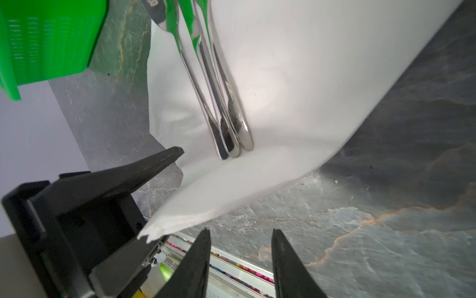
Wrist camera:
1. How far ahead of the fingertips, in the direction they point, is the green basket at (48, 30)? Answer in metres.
Around 0.15 m
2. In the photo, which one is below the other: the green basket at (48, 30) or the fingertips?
The fingertips
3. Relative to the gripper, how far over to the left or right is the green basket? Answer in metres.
0.20 m to the left
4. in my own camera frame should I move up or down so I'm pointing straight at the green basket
Up
